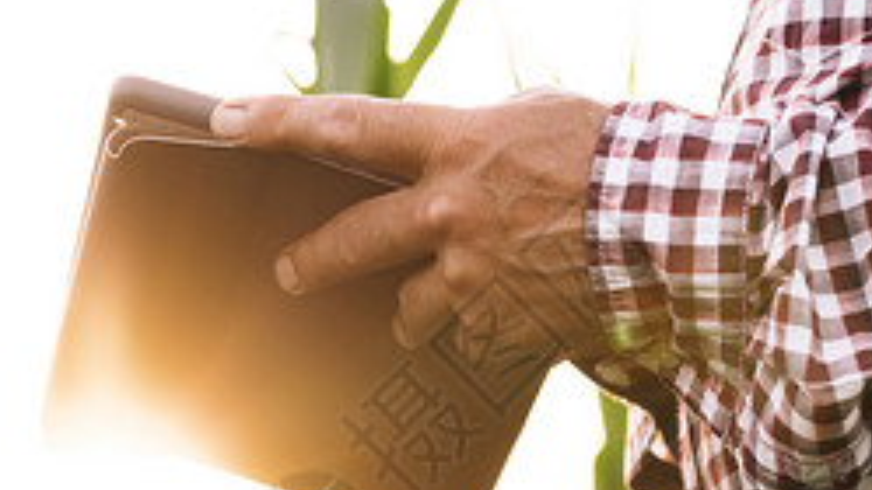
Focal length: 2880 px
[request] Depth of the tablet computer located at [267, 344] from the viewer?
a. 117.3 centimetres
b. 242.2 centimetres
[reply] a.
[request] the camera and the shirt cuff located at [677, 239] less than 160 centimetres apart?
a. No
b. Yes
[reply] b.
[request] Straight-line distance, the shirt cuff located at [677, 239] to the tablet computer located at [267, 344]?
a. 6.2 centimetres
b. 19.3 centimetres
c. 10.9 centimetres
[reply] b.
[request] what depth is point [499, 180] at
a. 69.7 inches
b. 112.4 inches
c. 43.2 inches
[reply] c.
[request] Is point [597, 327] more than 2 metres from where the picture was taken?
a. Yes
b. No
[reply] b.
